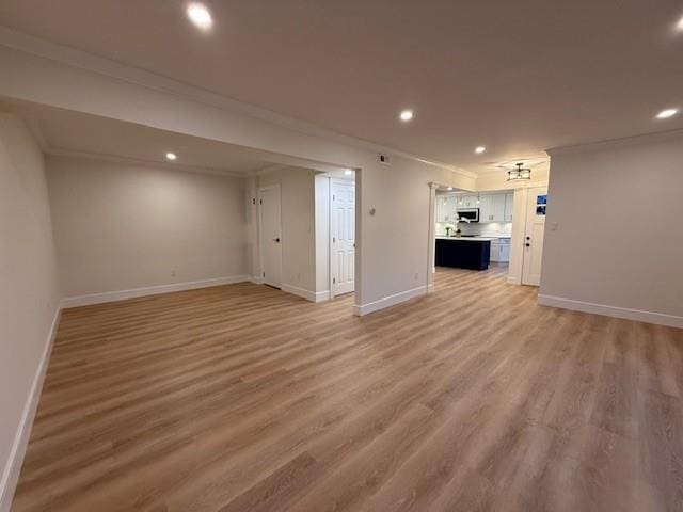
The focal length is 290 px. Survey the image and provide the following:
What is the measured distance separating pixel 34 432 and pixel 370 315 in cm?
348

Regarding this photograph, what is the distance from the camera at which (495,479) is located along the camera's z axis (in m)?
1.59

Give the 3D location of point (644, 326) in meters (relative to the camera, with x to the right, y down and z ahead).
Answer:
(3.98, 0.93, 3.84)

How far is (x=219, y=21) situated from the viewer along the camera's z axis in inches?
65.7

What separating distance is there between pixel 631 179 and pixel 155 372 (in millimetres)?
6230

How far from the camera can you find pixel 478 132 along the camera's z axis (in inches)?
142

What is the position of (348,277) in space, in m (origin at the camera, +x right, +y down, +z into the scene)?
(0.13, 0.42, 5.60)

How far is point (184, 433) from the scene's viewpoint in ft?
6.38

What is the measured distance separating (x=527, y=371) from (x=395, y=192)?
304 centimetres

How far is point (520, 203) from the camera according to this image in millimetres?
6250

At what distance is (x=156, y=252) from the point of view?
555 cm

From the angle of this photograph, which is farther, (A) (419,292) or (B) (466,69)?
(A) (419,292)

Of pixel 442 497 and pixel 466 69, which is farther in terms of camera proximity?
pixel 466 69

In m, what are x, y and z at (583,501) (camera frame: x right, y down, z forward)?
(1.21, 1.23, 1.46)

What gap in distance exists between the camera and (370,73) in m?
2.23

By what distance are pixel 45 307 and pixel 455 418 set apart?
13.7 feet

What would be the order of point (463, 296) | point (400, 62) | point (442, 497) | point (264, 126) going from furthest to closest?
point (463, 296) → point (264, 126) → point (400, 62) → point (442, 497)

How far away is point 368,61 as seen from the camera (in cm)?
207

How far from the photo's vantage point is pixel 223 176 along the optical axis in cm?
633

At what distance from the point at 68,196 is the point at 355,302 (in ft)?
15.9

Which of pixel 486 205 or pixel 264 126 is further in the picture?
pixel 486 205

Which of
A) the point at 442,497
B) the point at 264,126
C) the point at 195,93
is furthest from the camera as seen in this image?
the point at 264,126

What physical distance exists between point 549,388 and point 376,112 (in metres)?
2.98
